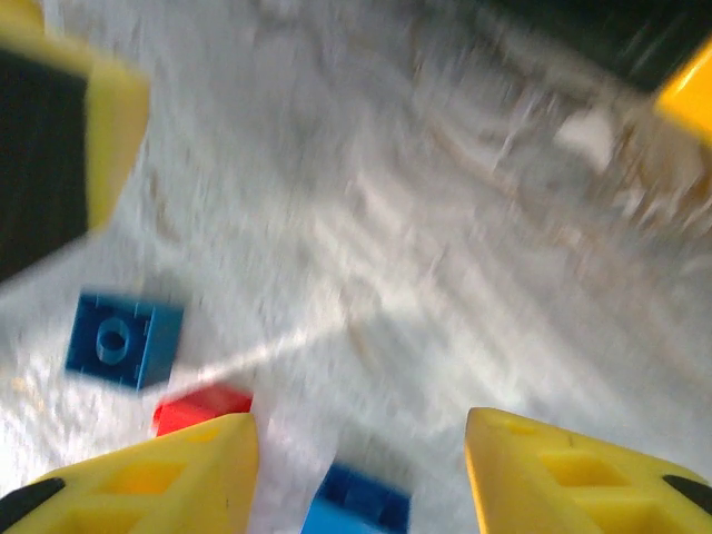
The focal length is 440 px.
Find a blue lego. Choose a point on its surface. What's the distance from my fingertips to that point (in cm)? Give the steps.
Where the fingertips would meet: at (362, 431), depth ≈ 9.3 cm
Blue lego: at (125, 336), depth ≈ 16.0 cm
Forward = object depth − fingertip depth = 16.0 − 9.3 = 6.7 cm
Right of the fingertips ≈ -8.7 cm
Down from the fingertips ≈ -1.0 cm
Total distance = √(forward² + right² + down²) = √(6.7² + (-8.7)² + (-1.0)²) = 11.0 cm
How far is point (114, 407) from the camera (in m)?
0.18
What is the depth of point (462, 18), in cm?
16.5
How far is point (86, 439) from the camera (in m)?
0.18
